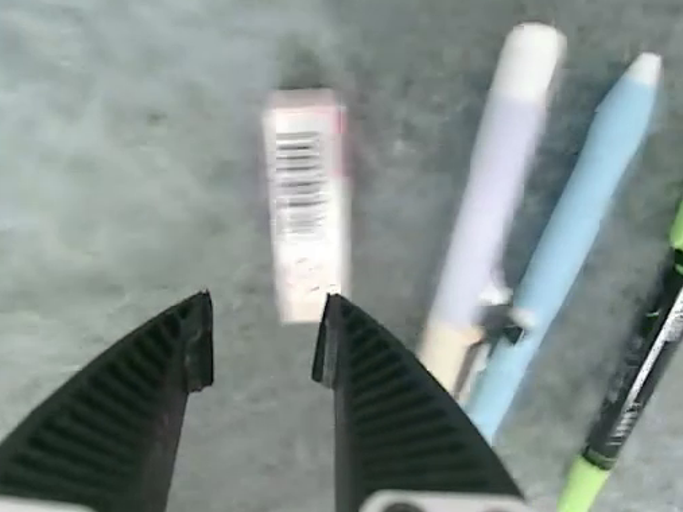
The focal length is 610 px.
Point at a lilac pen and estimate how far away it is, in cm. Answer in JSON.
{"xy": [497, 187], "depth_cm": 14.9}
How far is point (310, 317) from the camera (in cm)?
16.4
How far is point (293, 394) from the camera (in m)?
0.19
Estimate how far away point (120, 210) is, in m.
0.17
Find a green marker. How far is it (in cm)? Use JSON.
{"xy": [632, 388], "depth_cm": 17.6}
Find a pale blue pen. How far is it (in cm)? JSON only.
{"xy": [574, 228], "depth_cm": 15.6}
